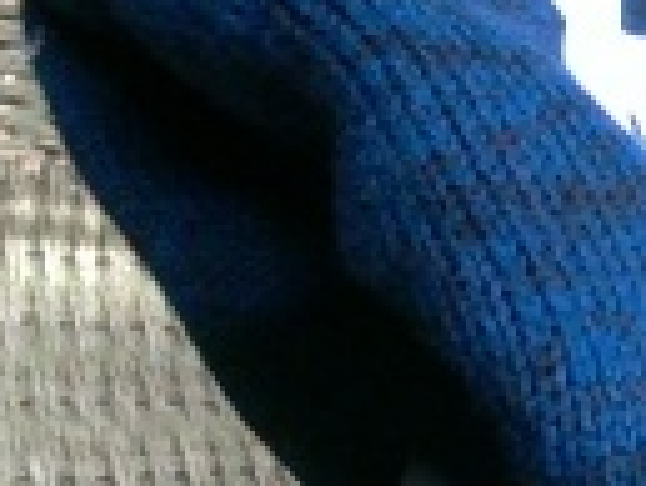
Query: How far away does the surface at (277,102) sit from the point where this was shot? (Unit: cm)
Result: approx. 9.5 cm
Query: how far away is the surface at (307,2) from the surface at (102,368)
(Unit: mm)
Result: approx. 250 mm
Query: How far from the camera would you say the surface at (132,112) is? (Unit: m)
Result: approx. 0.114 m
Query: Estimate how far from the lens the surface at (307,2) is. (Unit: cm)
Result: approx. 9.3 cm
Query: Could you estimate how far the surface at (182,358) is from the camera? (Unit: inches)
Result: approx. 13.5 in
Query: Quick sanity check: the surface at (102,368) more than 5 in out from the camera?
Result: yes
